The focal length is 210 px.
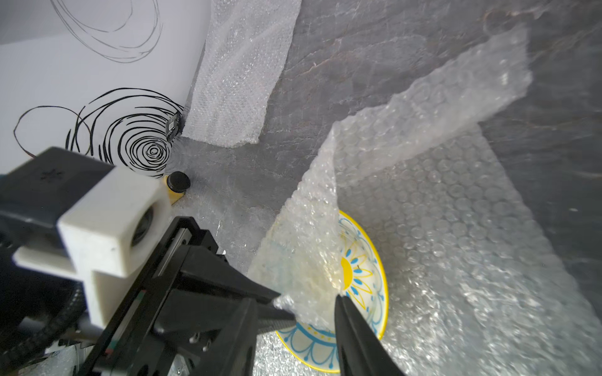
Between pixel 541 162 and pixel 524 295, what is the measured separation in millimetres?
83

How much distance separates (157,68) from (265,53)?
0.38m

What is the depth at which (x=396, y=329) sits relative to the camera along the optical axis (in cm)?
17.8

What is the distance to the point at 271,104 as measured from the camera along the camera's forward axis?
0.34m

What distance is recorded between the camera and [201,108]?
47.8 cm

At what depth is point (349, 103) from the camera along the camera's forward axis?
0.797 feet

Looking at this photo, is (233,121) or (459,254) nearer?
(459,254)

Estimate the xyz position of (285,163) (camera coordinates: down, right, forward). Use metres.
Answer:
(-0.031, -0.014, 0.293)

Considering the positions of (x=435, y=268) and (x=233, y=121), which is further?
(x=233, y=121)

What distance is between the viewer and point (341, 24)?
268 mm

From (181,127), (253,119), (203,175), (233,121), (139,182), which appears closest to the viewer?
(139,182)

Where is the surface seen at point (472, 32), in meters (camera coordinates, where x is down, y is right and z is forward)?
(-0.122, 0.150, 0.178)

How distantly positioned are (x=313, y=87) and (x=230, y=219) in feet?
0.76

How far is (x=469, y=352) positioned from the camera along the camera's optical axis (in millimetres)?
148

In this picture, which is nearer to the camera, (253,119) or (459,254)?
(459,254)

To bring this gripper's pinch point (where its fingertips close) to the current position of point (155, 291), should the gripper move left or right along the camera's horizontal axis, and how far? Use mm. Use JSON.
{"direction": "left", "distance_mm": 82}

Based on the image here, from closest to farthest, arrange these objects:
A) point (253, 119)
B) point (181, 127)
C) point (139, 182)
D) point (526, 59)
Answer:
1. point (139, 182)
2. point (526, 59)
3. point (253, 119)
4. point (181, 127)

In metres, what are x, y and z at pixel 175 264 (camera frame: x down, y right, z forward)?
(0.045, -0.075, 0.132)

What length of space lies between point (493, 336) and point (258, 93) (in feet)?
1.20

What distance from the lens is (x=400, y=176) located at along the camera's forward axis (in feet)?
0.64

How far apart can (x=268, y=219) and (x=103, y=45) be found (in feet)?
1.83

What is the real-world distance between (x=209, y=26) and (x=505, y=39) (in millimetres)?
570

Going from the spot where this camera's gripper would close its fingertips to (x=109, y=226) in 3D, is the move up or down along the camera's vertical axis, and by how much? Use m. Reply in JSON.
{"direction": "up", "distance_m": 0.037}

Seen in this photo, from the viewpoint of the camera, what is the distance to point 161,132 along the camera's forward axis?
610mm

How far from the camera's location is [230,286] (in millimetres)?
137

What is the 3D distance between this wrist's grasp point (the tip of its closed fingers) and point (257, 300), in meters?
0.06

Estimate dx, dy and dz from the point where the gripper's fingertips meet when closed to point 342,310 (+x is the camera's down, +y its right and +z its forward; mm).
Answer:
(-5, 18, -12)
